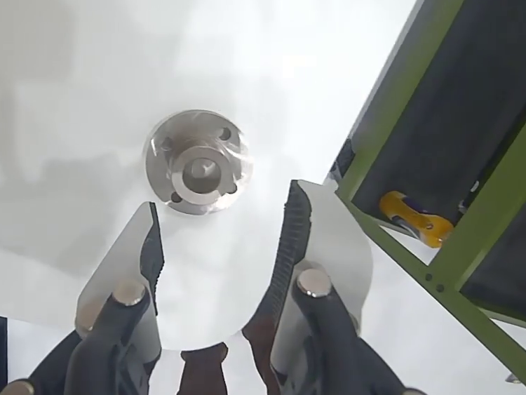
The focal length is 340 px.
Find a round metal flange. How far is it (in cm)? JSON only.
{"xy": [198, 163], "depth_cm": 17.5}
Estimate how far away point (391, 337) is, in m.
1.18
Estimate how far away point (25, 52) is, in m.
0.15
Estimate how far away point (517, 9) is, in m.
0.62
